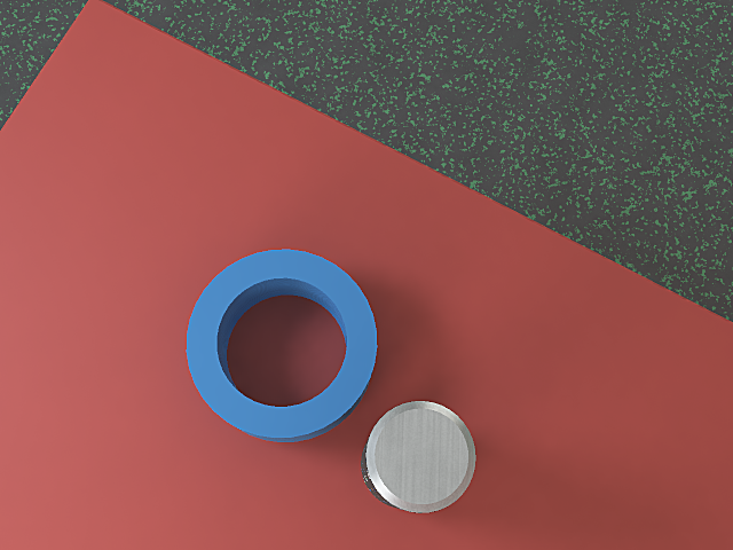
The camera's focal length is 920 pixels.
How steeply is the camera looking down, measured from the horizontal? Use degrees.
77
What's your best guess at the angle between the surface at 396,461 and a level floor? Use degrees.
0
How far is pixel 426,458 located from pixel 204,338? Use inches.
6
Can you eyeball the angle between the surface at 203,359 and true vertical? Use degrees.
90
